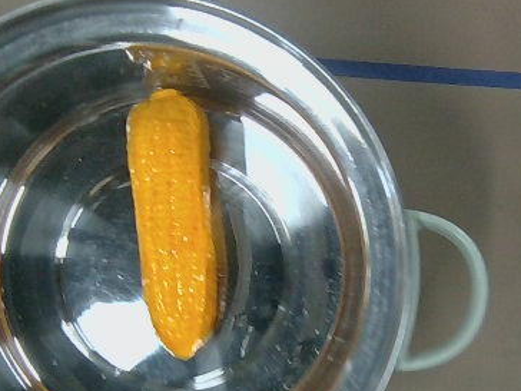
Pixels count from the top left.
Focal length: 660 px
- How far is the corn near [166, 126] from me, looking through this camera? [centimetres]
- It's 32.3 cm away.
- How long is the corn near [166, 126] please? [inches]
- Looks like 5.3 in.
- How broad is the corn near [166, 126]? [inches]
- That'd be about 1.4 in.
